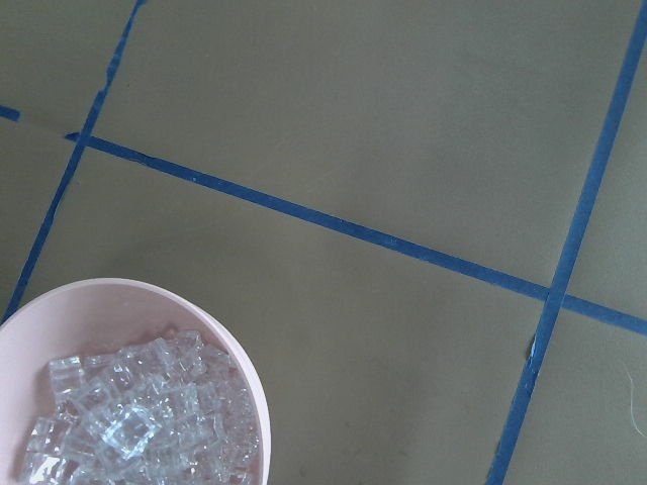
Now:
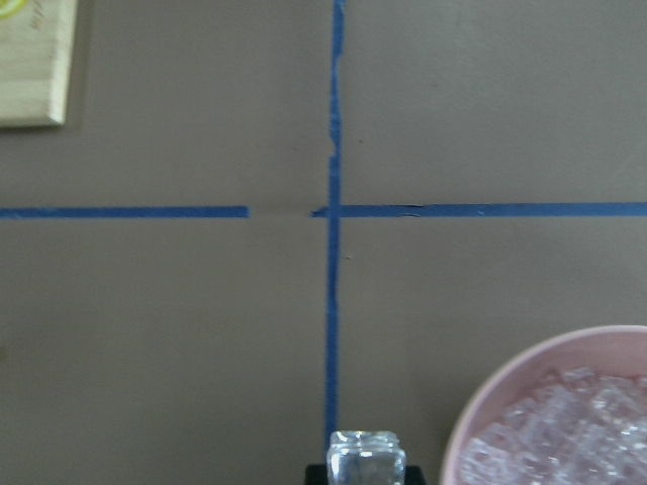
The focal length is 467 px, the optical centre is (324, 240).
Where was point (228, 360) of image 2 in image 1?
out of view
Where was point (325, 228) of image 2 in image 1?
[70, 151]
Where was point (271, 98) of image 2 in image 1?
[75, 24]
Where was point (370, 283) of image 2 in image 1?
[85, 210]
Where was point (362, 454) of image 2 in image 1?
out of view
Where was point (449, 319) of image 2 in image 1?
[132, 262]
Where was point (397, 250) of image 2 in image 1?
[118, 188]
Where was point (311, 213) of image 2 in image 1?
[66, 135]
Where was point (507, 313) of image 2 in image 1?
[179, 272]
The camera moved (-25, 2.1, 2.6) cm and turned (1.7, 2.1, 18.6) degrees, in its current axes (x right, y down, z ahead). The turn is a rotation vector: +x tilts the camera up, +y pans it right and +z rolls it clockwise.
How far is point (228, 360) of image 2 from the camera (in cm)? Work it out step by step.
Same point in image 1: out of view, so can't triangulate
Depth by eye ≈ 38.0 cm
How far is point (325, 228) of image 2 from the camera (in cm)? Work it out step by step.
Same point in image 1: (70, 151)
Lens distortion: small
Corrected for the turn = (70, 151) rotated by (-1.7, -2.1, -18.6) degrees = (35, 253)
Shift in x = 35 - 325 = -290 px
Pixels from centre = 35 - 324 = -289 px
Depth = (focal length × move right - pixels from centre × move ahead) / shift = (467 × (-25) - (-289) × 2.6) / (-290) = (-11675 - (-751.4)) / (-290) = -10923.6 / (-290) = 37.7 cm
